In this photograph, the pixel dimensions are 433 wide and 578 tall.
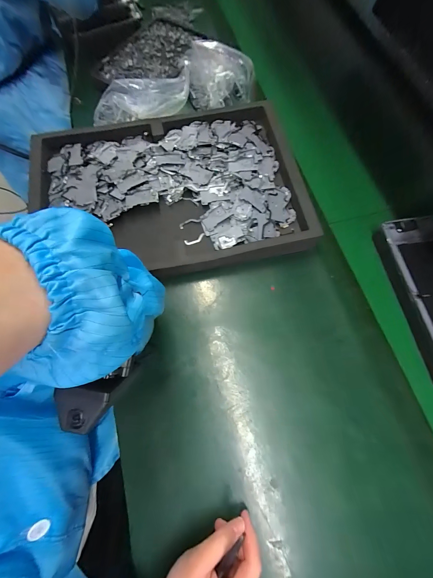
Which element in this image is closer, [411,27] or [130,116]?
[130,116]

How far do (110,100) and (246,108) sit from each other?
242mm

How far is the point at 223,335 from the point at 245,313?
4.6 centimetres

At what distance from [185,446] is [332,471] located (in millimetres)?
183

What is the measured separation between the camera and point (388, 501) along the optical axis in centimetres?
28.6

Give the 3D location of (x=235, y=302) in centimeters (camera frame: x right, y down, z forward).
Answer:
(2.9, 2.1, 37.2)

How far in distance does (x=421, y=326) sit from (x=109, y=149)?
22.45 inches

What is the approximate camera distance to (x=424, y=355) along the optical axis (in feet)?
1.162

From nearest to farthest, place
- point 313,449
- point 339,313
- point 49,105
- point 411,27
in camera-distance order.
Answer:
point 313,449 → point 339,313 → point 49,105 → point 411,27

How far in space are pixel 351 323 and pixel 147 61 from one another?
0.637m

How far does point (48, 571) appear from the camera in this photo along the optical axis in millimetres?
272

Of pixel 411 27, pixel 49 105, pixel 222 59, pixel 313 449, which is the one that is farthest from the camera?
pixel 411 27

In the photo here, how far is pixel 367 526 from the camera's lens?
27.8 centimetres

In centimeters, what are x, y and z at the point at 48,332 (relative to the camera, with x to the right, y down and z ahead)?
(-7.1, 1.8, 10.4)

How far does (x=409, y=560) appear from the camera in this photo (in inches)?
10.51

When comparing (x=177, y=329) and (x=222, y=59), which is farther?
(x=222, y=59)

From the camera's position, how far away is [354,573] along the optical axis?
0.872 feet

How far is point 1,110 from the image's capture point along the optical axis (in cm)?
58.0

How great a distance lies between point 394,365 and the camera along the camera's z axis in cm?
34.7

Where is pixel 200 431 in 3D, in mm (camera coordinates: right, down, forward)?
(-20, 182, 315)

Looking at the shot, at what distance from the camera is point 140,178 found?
39.1 cm

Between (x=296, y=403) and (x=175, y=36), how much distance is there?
0.768 m

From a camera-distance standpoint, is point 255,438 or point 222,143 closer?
point 255,438
